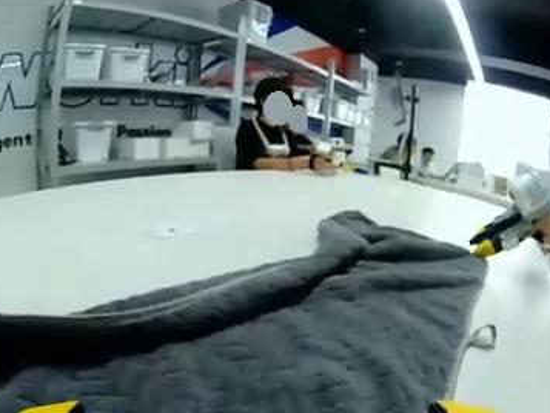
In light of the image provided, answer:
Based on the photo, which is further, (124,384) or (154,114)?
(154,114)

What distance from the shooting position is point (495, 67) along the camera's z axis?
4283mm

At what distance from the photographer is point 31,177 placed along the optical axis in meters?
1.992

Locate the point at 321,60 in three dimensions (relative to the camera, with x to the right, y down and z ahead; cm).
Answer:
(73.0, -228.5, 470.4)

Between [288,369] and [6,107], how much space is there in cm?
264.3

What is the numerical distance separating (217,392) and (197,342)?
2.00 inches

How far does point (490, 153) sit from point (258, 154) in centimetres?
514.6

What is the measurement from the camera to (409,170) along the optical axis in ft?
7.433

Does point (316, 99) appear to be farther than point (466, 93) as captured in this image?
No

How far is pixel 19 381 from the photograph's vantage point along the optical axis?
0.434 feet

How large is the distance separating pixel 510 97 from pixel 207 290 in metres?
6.507

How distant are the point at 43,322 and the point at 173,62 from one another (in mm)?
3163

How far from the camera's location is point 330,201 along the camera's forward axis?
0.873 m

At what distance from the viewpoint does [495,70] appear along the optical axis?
449.7 centimetres

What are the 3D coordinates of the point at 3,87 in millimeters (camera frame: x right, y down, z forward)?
(-1928, -1003, 1667)

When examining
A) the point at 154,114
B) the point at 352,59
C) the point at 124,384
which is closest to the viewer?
the point at 124,384

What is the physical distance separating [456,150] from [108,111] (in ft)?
18.181

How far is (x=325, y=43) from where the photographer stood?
15.475ft

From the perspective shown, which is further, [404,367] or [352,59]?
[352,59]

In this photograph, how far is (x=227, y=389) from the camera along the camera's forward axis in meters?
0.172

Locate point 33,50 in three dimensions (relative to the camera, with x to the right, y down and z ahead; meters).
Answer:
(-1.771, -1.309, 1.777)

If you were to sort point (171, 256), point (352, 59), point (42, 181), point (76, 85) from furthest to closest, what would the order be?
point (352, 59) > point (42, 181) > point (76, 85) > point (171, 256)

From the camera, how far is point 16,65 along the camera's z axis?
1.701 meters
